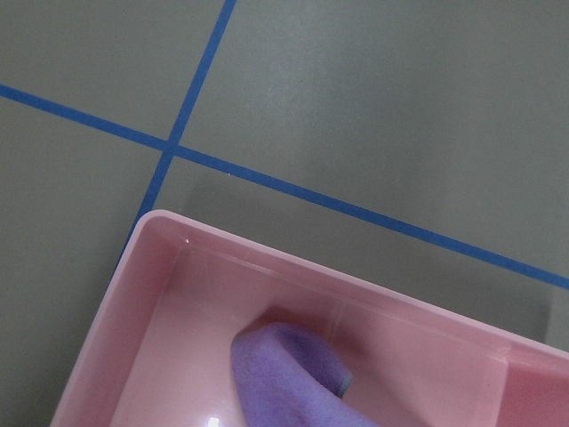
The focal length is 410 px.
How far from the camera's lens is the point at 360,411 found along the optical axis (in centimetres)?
34.2

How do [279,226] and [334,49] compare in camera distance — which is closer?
[279,226]

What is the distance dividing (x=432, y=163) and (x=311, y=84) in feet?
0.448

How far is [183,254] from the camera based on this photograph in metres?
0.350

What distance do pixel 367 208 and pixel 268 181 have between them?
93mm

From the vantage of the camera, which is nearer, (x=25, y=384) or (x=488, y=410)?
(x=25, y=384)

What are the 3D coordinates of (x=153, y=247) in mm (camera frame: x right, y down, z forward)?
(-92, 25, 285)

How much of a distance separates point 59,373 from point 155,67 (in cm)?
27.5

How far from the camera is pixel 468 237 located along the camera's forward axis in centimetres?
37.9

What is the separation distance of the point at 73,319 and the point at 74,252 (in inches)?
2.19

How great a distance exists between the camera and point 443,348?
1.169 ft

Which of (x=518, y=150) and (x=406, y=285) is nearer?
(x=406, y=285)

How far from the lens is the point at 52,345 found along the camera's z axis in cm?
33.2

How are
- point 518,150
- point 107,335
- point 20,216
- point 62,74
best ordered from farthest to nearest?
point 518,150, point 62,74, point 20,216, point 107,335

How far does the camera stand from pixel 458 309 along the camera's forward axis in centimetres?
36.7

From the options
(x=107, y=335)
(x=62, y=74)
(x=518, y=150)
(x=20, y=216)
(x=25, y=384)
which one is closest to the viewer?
(x=107, y=335)

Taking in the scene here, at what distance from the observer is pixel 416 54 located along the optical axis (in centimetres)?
40.8

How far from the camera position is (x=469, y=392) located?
35.2cm

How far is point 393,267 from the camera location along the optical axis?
0.368 m

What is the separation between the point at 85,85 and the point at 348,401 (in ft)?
1.182

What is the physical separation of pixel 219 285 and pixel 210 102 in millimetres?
166

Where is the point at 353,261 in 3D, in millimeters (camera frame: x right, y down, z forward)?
(60, 44, 366)

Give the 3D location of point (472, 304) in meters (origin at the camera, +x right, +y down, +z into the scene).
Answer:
(0.168, 0.083, 0.368)
